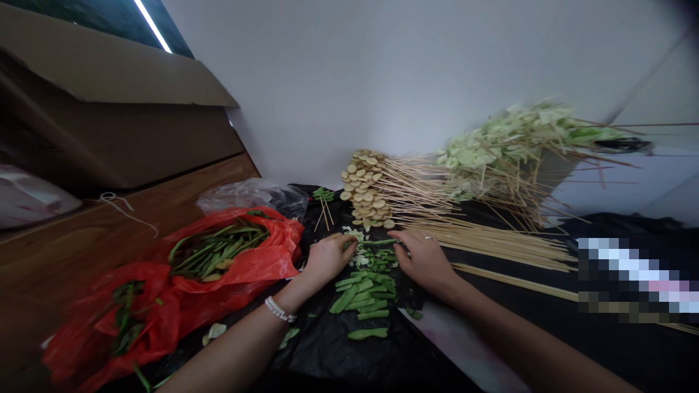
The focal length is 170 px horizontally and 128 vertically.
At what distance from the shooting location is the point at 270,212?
42.5 cm

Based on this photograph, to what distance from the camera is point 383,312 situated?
0.864 feet

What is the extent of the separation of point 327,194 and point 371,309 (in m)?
0.44

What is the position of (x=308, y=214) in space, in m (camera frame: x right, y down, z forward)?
(-0.144, 0.062, 0.516)

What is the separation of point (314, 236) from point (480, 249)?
15.08 inches

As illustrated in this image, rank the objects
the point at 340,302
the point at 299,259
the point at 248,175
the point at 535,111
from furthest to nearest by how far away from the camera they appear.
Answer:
the point at 248,175
the point at 535,111
the point at 299,259
the point at 340,302

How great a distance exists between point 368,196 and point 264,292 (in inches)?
13.45

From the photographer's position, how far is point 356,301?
0.900 ft

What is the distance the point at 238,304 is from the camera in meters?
0.29

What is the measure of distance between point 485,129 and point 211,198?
0.77m

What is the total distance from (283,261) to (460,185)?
0.57 meters

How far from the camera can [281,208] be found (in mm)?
543

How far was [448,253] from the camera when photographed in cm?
37.8

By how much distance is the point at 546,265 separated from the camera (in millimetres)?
324

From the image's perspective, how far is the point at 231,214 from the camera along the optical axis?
389mm

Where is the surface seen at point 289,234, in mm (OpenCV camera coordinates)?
(-128, 91, 329)

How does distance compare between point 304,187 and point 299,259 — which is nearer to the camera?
point 299,259

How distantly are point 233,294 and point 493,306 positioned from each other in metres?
0.39

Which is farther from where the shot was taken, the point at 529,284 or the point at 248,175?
the point at 248,175

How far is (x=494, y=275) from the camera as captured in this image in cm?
30.3

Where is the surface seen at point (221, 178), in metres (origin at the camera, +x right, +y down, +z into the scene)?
(-0.424, -0.086, 0.539)

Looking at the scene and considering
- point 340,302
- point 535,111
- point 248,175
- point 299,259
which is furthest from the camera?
point 248,175
